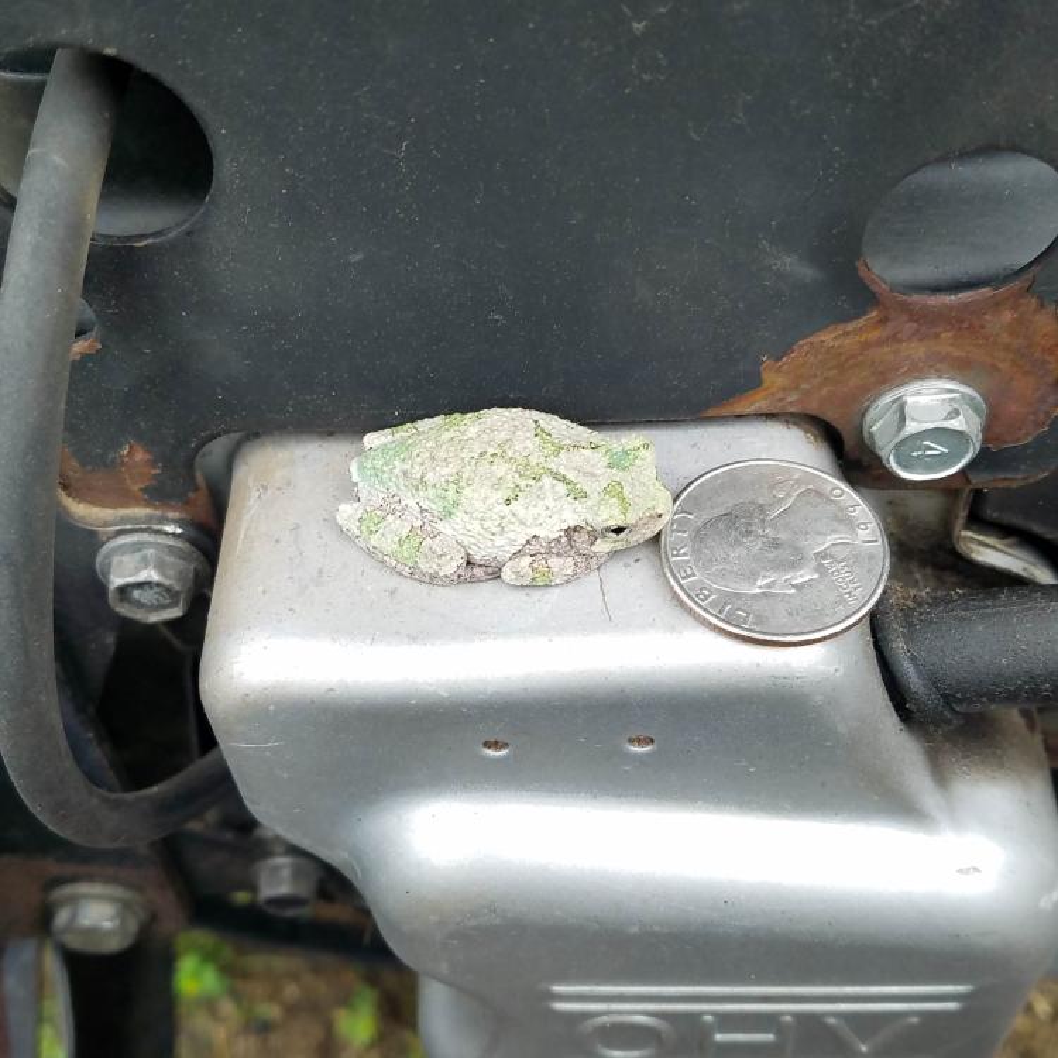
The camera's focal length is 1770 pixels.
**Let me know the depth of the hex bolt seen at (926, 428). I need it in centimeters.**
In camera coordinates, the hex bolt seen at (926, 428) has a depth of 19.7 cm.

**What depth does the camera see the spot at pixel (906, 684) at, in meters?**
The spot at pixel (906, 684) lies at roughly 0.204 m from the camera.

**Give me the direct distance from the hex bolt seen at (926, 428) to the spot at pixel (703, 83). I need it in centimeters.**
From the hex bolt seen at (926, 428) to the spot at pixel (703, 83) it is 4.9 cm.

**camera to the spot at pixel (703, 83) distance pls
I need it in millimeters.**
In this image, the depth of the spot at pixel (703, 83) is roughly 172 mm.

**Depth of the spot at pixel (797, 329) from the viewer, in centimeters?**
Measured from the camera, the spot at pixel (797, 329) is 19.4 cm away.

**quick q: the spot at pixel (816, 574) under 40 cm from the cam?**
yes

